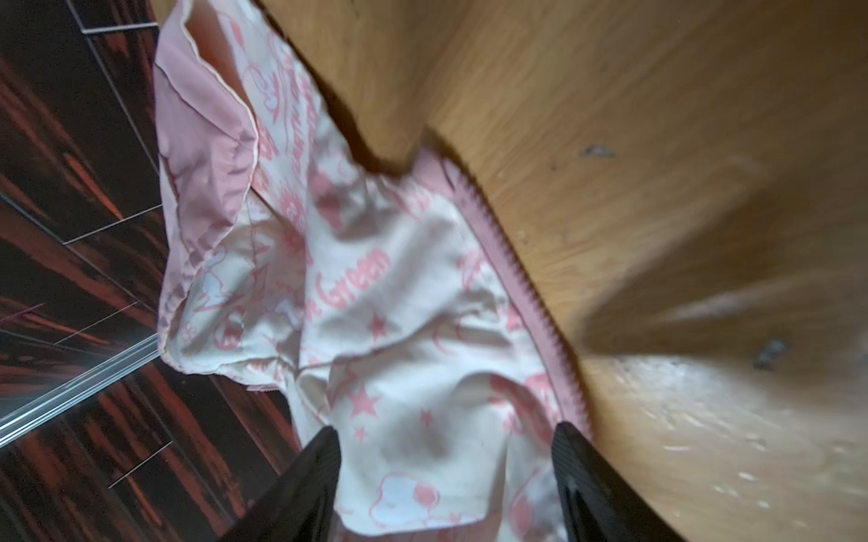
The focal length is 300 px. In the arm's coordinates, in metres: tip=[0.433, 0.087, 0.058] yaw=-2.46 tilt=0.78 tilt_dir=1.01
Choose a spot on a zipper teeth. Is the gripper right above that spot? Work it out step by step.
Zipper teeth: at (553, 334)
Spot straight below the gripper: (500, 367)
Gap right in the image ≈ 0.010 m
Gap up in the image ≈ 0.016 m
Image right, in the arm's axes = (cos(yaw), sin(yaw)) = (cos(-2.46), sin(-2.46)) = (-0.777, -0.630)
Image up, in the arm's axes = (-sin(yaw), cos(yaw)) = (0.630, -0.777)
Move = gap right × image right + gap up × image up = 0.010 × (-0.777, -0.630) + 0.016 × (0.630, -0.777) = (0.002, -0.019) m
New position = tip + move = (0.433, 0.087) + (0.002, -0.019) = (0.435, 0.068) m
Distance to move = √(0.002² + (-0.019)²) = 0.019 m
Lined up (within 0.02 m)? 0.019 < 0.02, so yes
